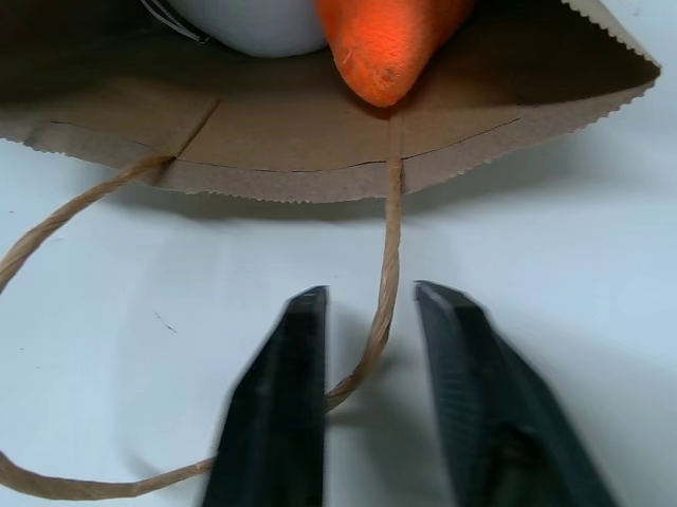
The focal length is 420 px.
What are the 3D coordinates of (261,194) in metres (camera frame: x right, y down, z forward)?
(-0.022, -0.018, 0.127)

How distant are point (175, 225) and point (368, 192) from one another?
0.075 metres

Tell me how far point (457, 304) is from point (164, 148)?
0.354 ft

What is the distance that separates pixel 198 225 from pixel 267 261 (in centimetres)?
3.3

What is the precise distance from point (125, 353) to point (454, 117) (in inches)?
4.83

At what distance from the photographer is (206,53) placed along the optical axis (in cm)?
18.8

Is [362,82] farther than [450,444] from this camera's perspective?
Yes

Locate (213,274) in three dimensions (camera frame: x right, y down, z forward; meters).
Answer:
(-0.039, 0.007, 0.138)

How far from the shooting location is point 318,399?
71 mm

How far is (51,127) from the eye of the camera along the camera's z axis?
0.139m

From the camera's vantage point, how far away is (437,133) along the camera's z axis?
0.126 m

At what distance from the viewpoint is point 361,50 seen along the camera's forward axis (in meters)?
0.129

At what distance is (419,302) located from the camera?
0.283 ft

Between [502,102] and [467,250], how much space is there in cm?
4.4

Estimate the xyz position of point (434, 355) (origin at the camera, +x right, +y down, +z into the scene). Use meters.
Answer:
(0.021, 0.021, 0.087)

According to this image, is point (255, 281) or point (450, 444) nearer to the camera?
point (450, 444)

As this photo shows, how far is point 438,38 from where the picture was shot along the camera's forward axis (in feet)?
0.431

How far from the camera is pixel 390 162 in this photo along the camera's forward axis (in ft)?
0.408

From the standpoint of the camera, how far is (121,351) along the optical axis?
12.6 centimetres

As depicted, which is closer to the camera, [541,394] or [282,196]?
[541,394]

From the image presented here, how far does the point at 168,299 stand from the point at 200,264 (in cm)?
1.5
